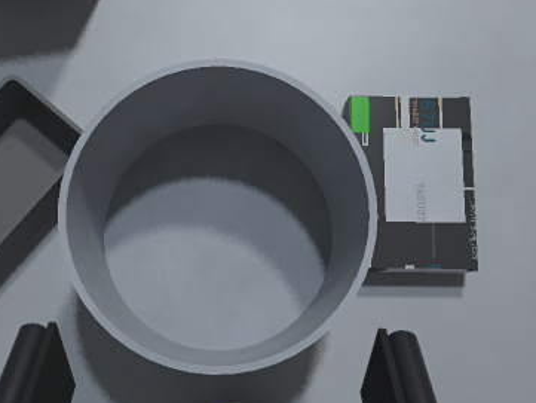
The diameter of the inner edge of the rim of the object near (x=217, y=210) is 0.113 metres.
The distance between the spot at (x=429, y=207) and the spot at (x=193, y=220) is 0.113 metres.
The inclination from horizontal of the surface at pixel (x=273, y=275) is 0 degrees.
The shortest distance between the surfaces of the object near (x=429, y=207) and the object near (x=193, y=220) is 0.005 metres.
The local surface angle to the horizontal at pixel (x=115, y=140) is 90 degrees.
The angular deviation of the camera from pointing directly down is 13 degrees.
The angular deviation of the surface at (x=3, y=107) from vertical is 0 degrees.
